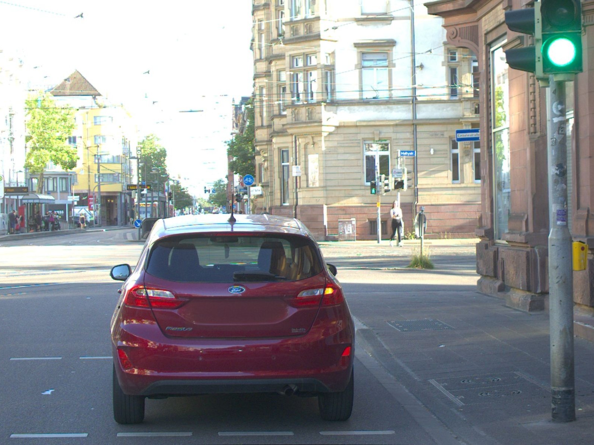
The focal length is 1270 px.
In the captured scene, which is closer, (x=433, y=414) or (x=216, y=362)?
(x=216, y=362)

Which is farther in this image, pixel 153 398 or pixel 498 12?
pixel 498 12

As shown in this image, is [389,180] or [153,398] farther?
[389,180]

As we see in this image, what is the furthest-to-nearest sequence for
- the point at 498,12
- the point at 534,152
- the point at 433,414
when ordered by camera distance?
1. the point at 498,12
2. the point at 534,152
3. the point at 433,414

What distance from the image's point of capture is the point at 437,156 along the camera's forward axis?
58.6 meters

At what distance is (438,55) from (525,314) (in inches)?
1706

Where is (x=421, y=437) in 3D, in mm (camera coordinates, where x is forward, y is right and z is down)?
(8613, 840, 1447)

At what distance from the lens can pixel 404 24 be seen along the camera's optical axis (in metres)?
58.8

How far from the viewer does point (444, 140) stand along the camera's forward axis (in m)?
58.6

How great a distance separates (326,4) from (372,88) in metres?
7.61

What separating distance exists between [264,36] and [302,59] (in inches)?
662

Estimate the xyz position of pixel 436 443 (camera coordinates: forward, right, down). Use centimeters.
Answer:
(842, 92, 145)

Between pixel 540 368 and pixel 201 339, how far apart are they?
443 cm

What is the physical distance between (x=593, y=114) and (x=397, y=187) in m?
43.9

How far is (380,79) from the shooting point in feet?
195

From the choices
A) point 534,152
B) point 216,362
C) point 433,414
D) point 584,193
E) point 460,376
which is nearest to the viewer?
point 216,362

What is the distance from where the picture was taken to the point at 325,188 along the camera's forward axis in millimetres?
59427

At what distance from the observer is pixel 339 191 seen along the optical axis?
59.1 meters

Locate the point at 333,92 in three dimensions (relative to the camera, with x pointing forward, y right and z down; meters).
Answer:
(58.37, 1.66, -5.95)

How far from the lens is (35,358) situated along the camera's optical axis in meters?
12.9

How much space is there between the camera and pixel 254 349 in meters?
8.21

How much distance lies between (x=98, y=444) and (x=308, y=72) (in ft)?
171

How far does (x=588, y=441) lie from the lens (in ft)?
26.5
